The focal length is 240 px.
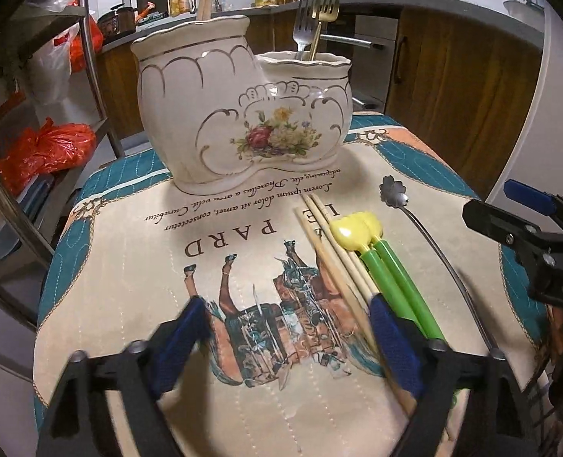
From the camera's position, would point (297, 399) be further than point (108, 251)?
No

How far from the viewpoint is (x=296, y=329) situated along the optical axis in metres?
0.113

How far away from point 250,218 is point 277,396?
117mm

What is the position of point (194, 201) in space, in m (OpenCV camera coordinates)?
(-0.070, -0.022, 0.180)

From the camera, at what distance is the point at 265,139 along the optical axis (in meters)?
0.166

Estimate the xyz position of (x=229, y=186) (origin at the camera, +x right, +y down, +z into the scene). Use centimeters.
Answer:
(-4.2, -3.5, 18.6)

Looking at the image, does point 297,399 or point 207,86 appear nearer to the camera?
point 297,399

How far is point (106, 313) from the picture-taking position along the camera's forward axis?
112 mm

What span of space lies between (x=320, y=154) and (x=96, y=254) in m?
0.201

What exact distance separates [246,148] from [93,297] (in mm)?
156

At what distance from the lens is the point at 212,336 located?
11.0cm

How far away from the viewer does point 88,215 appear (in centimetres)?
17.1

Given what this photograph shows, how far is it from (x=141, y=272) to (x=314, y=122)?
16.0 cm

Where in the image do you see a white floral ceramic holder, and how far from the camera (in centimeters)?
(245, 120), 14.5 centimeters

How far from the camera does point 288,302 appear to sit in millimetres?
123

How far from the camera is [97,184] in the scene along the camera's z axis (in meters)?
0.201

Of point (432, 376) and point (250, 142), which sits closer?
point (432, 376)

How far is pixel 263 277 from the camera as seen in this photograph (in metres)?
0.134

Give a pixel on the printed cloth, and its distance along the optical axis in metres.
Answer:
(135, 277), 0.132 metres
